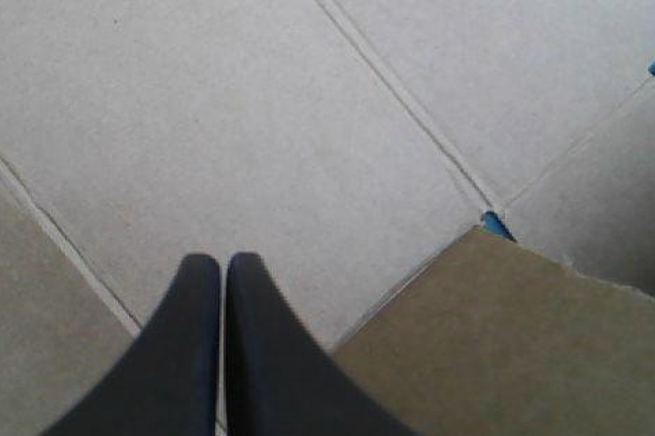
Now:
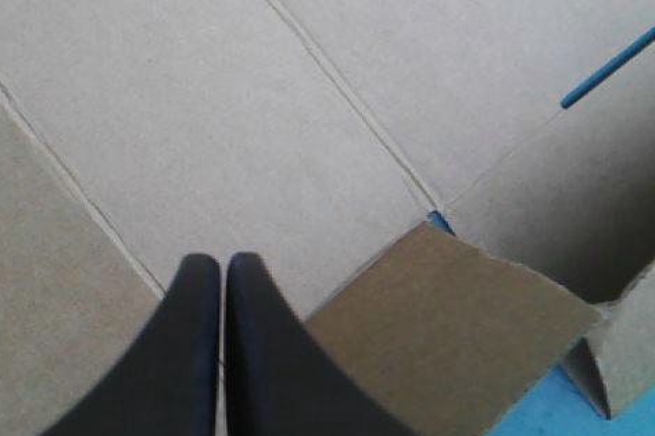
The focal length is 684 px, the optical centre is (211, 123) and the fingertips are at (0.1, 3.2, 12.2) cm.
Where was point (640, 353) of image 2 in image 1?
out of view
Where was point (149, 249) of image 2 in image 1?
[118, 268]
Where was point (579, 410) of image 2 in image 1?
out of view
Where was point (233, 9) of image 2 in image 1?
out of view
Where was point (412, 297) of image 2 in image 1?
[471, 329]
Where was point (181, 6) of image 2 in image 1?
out of view
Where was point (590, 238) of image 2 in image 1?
out of view
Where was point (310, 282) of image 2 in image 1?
[330, 307]
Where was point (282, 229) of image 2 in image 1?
[292, 239]
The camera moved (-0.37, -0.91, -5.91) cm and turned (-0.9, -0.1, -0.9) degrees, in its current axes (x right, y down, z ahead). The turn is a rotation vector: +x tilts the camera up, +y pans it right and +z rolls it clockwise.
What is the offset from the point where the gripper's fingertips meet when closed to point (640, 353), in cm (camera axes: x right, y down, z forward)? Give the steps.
Match in image 1: out of view, so can't triangulate
Estimated depth ≈ 22.3 cm
Right of the camera ≈ 13.8 cm
Down from the camera ≈ 7.4 cm
Offset = (right, down, depth) − fingertips = (13.8, 7.4, 22.3) − (0.1, 3.2, 12.2) = (13.7, 4.2, 10.1) cm
Between the fingers? no
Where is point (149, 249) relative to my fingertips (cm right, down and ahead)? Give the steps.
Match in image 1: (118, 268)
Lens distortion: small
Corrected for the turn = (118, 268) rotated by (0.9, 0.1, 0.9) degrees = (117, 255)
Shift in x = 117 − 149 = -32 px
Pixels from centre = 117 − 211 = -94 px
Depth = (focal length × move right − pixels from centre × move ahead) ÷ shift = (684 × (-0.37) − (-94) × (-5.91)) ÷ (-32) = (-253.08 − 555.54) ÷ (-32) = -808.62 ÷ (-32) = 25.3 cm
Right of the camera = (x − centre x) × depth ÷ focal length = (149 − 211) × 25.3 ÷ 684 = -2.3 cm
Down from the camera = (y − centre y) × depth ÷ focal length = (249 − 123) × 25.3 ÷ 684 = 4.7 cm
Offset = (right, down, depth) − fingertips = (-2.3, 4.7, 25.3) − (0.1, 3.2, 12.2) = (-2.4, 1.5, 13.1) cm
Between the fingers? no
